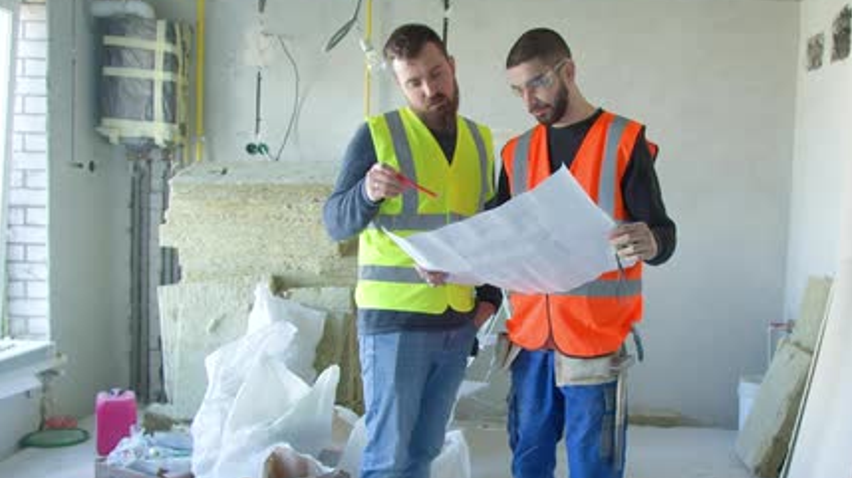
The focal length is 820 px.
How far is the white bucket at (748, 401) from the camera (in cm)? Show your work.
Opposite edges: (757, 374), (738, 430)
True size ≈ 29.2 cm
Size in pixels = √((757 - 738)² + (430 - 374)²) = 59 px
Distance = focal length × true size / size in pixels = 820 × 29.2 / 59 = 405.8 cm
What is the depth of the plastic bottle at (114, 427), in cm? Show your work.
Opposite edges: (106, 391), (107, 456)
True size ≈ 27.6 cm
Size in pixels = √((107 - 106)² + (456 - 391)²) = 65 px
Distance = focal length × true size / size in pixels = 820 × 27.6 / 65 = 348.2 cm
